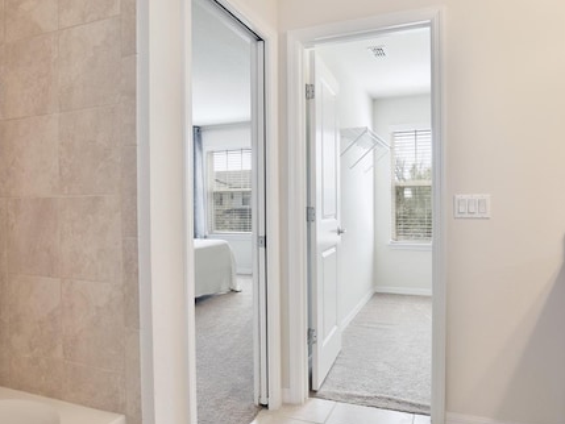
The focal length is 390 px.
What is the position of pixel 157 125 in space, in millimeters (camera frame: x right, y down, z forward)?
(-434, -305, 1381)

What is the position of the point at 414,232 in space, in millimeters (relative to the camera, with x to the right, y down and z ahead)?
(1703, 256, 4934)

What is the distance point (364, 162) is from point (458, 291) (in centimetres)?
270

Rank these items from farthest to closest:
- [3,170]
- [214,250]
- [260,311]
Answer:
[214,250] → [260,311] → [3,170]

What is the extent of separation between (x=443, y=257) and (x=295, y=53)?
4.56ft

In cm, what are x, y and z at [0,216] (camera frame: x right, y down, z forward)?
(-118, 2, 171)

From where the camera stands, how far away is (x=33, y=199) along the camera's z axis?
1626 mm

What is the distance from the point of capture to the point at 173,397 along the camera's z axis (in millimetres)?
1470

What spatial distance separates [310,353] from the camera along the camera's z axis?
245 cm

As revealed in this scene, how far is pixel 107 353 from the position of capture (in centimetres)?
150

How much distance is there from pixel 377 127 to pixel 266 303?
3.49 meters

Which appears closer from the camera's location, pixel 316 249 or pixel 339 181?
pixel 316 249

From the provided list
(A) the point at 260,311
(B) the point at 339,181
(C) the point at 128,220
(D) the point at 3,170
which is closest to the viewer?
(C) the point at 128,220

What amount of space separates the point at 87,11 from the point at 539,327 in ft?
7.86

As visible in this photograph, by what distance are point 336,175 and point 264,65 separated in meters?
1.02

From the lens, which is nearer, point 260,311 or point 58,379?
point 58,379

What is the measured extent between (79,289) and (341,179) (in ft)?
7.94

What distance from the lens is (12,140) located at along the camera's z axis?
166 cm

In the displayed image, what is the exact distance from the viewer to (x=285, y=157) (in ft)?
7.31

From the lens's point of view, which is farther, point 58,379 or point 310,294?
point 310,294

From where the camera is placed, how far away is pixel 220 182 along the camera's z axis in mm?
6759

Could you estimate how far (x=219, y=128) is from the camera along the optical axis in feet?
22.0

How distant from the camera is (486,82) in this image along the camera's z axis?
6.08 ft
